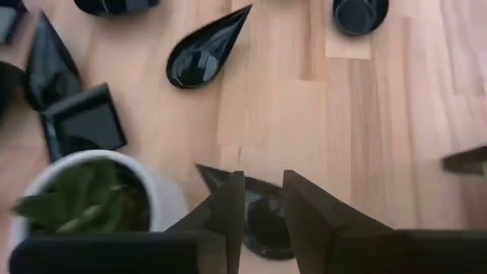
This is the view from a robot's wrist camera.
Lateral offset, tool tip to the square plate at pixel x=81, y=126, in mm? left 150 mm
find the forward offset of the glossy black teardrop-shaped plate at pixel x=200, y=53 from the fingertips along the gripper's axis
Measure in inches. about 5.5 in
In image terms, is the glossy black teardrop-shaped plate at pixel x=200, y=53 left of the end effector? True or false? true
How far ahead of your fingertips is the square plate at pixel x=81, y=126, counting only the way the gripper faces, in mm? about 107 mm
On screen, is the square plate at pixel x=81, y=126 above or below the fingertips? above
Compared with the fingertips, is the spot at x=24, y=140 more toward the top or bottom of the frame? top
